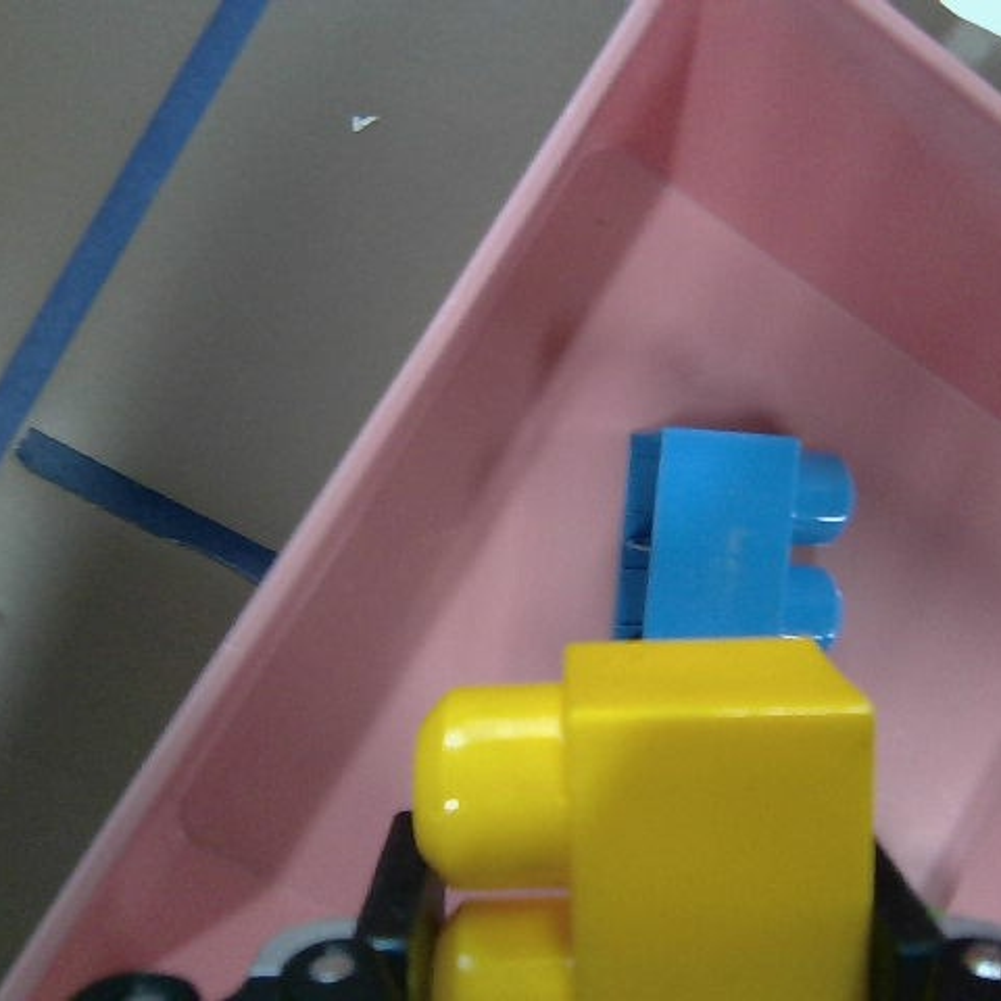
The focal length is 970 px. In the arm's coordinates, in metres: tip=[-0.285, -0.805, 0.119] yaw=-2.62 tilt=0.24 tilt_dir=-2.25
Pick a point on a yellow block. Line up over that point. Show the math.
Yellow block: at (695, 826)
Going straight down, the gripper lands at: (639, 851)
Gap right in the picture ≈ -0.005 m (measured in the arm's xy plane; from this camera angle, the point appears right of the landing spot)
Gap up in the picture ≈ 0.019 m
Picture right, in the arm's axes = (cos(yaw), sin(yaw)) = (cos(-2.62), sin(-2.62)) = (-0.867, -0.498)
Picture up, in the arm's axes = (-sin(yaw), cos(yaw)) = (0.498, -0.867)
Move = gap right × picture right + gap up × picture up = -0.005 × (-0.867, -0.498) + 0.019 × (0.498, -0.867) = (0.014, -0.014) m
New position = tip + move = (-0.285, -0.805) + (0.014, -0.014) = (-0.271, -0.819) m
Distance to move = √(0.014² + (-0.014)²) = 0.01980 m
Lined up already (within 0.02 m)? 0.01980 < 0.02, so yes
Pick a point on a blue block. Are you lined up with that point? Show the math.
Blue block: at (726, 530)
Going straight down, the gripper lands at: (639, 851)
Gap right in the picture ≈ 0.048 m
Gap up in the picture ≈ 0.048 m
Picture right, in the arm's axes = (cos(yaw), sin(yaw)) = (cos(-2.62), sin(-2.62)) = (-0.867, -0.498)
Picture up, in the arm's axes = (-sin(yaw), cos(yaw)) = (0.498, -0.867)
Move = gap right × picture right + gap up × picture up = 0.048 × (-0.867, -0.498) + 0.048 × (0.498, -0.867) = (-0.018, -0.066) m
New position = tip + move = (-0.285, -0.805) + (-0.018, -0.066) = (-0.303, -0.871) m
Distance to move = √((-0.018)² + (-0.066)²) = 0.068 m
Lined up (within 0.02 m)? 0.068 ≥ 0.02, so no
